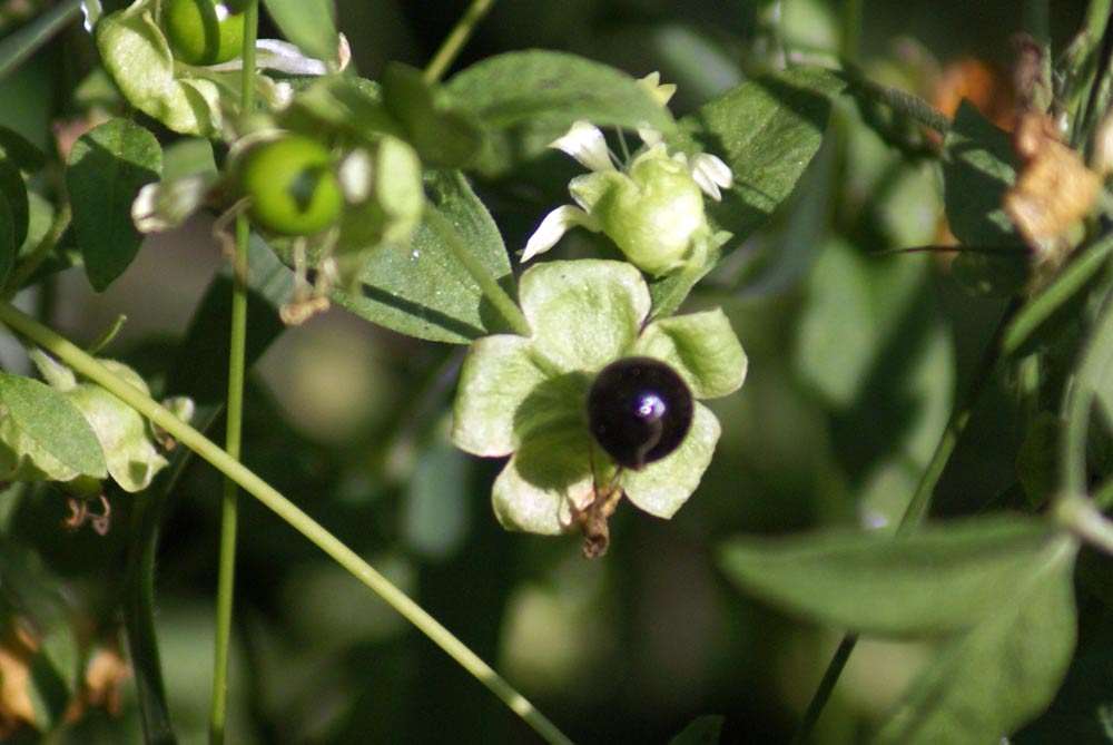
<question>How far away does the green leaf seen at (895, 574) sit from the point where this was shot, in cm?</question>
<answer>It's 12.0cm away.</answer>
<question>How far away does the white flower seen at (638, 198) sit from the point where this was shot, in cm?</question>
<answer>It's 15.9cm away.</answer>
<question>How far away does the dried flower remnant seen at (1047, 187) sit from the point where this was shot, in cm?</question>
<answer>It's 14.1cm away.</answer>
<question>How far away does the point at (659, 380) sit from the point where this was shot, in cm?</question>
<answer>It's 15.0cm away.</answer>
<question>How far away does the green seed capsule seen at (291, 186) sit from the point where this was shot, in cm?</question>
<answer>It's 13.8cm away.</answer>
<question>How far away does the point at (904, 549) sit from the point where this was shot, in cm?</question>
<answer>It's 12.0cm away.</answer>
